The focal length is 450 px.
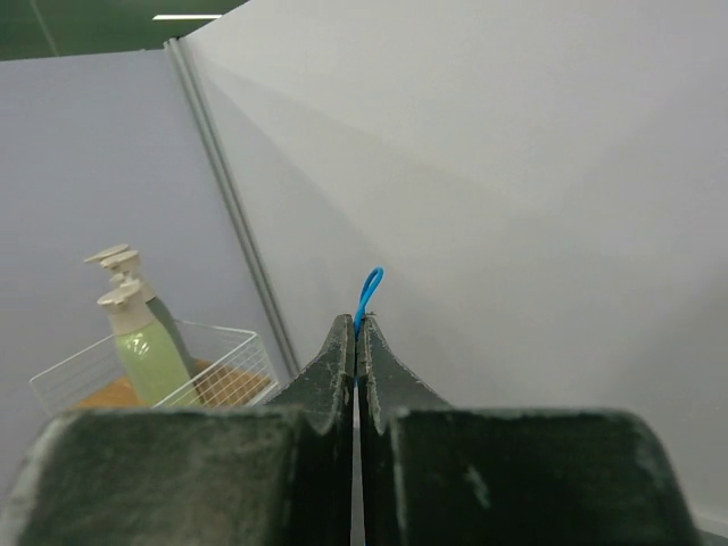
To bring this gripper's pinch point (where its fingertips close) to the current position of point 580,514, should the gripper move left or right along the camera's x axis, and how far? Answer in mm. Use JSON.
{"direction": "right", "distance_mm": 17}

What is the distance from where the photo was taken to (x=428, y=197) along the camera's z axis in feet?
2.439

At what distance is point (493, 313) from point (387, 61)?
446mm

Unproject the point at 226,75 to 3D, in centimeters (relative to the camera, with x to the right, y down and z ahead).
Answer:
(-27.4, -40.1, 89.4)

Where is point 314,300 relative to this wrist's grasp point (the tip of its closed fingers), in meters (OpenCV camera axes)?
(-0.107, 0.044, 0.877)

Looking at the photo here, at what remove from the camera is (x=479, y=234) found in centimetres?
71.9

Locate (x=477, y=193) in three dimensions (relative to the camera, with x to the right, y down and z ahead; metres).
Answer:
(0.179, -0.124, 0.691)

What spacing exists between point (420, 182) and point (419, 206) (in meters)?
0.042

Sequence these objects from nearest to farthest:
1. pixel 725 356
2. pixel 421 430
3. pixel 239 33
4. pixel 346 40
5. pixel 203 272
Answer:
pixel 421 430 < pixel 725 356 < pixel 346 40 < pixel 239 33 < pixel 203 272

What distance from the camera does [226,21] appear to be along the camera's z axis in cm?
83.7

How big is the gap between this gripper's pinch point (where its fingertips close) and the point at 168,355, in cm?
46.1

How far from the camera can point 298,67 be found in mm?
787

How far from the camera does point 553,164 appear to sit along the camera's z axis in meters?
0.610

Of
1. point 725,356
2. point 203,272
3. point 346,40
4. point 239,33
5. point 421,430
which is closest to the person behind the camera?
point 421,430

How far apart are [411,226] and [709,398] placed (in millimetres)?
507

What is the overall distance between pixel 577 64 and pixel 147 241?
78.6cm

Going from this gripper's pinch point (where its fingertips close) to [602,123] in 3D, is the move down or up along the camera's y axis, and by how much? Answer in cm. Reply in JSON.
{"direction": "up", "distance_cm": 20.8}

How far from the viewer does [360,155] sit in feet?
2.584

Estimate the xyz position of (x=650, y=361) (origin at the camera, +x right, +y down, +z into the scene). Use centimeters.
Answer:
(42.2, 12.8, 64.5)

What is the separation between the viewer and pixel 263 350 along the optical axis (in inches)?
23.35

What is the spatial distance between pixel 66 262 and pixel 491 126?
0.728 m

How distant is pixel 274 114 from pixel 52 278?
0.487 metres

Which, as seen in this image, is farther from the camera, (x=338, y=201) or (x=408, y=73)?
(x=338, y=201)

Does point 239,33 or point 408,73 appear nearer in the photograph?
point 408,73

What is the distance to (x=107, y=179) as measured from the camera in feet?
2.652

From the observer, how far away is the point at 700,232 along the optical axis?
0.543 m

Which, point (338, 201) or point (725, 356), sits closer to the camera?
point (725, 356)
